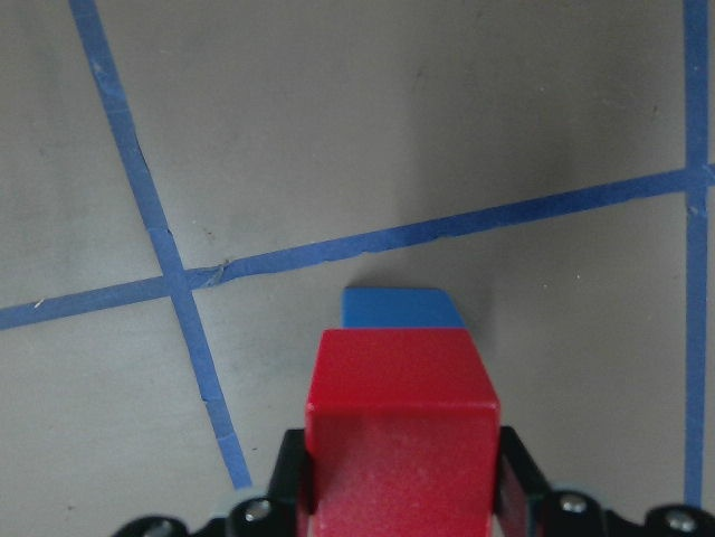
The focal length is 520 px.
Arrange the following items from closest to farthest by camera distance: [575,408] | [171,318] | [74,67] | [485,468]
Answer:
[485,468] → [74,67] → [171,318] → [575,408]

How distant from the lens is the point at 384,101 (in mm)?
215

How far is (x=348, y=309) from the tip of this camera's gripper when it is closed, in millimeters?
71

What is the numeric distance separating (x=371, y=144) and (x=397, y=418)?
12.4 centimetres

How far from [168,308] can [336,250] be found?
0.273 ft

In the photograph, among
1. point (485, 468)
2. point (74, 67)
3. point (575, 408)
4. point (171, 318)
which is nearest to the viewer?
point (485, 468)

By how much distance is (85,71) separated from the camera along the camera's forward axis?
20.8cm

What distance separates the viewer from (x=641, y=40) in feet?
0.691

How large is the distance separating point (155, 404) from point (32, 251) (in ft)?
0.298

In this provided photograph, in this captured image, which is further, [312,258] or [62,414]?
[62,414]

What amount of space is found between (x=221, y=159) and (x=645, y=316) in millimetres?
209

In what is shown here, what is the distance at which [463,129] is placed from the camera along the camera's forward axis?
220mm

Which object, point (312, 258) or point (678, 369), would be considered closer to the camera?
point (312, 258)

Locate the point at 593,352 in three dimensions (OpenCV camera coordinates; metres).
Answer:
(0.115, 0.041, 0.255)

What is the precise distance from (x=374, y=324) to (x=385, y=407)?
0.064 m

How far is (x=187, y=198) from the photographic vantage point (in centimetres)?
22.5

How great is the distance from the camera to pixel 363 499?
14.2cm

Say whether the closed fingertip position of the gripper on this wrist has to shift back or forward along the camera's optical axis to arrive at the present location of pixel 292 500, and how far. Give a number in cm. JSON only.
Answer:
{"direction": "back", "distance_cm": 4.5}

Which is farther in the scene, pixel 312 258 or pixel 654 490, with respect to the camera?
pixel 654 490

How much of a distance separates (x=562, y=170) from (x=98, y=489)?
279mm

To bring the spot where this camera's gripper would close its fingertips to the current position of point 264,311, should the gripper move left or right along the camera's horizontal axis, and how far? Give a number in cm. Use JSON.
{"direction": "left", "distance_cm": 5.6}

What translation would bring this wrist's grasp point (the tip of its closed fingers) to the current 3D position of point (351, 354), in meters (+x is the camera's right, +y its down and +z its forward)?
(-0.014, -0.031, 0.004)

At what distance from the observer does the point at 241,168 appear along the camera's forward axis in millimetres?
222

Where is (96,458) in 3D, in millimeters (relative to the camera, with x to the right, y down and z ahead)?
(-135, 97, 265)

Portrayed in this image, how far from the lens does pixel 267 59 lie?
20.9cm

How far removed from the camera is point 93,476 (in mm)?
269

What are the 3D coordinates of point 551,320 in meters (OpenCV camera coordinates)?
(0.092, 0.025, 0.249)
